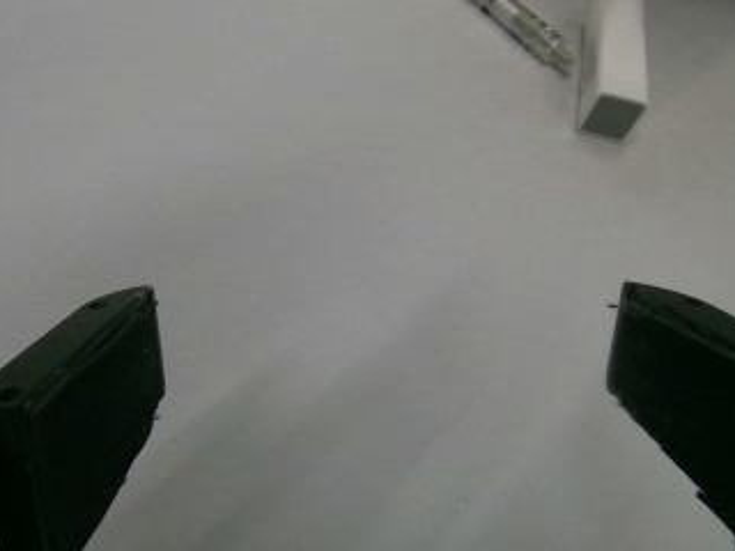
Input: What's the distance to the white tube located at column 614, row 63 from the camera position, in cm?
Output: About 20.2 centimetres.
Input: Which is at less depth: pixel column 614, row 469 or pixel column 217, row 175?
Output: Pixel column 614, row 469.
Input: I'd like to know the distance between the white tube located at column 614, row 63 and pixel column 102, row 239. Use cm.
Output: About 20.1 centimetres.
